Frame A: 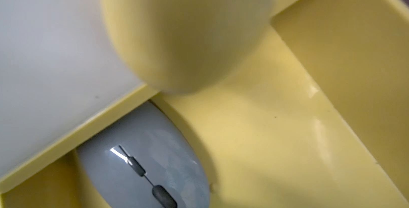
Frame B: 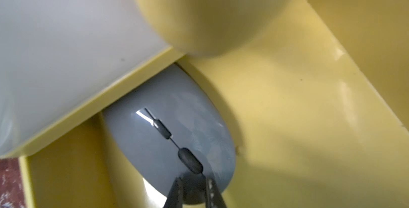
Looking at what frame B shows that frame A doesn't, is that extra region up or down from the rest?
down
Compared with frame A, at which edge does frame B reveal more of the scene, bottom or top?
bottom
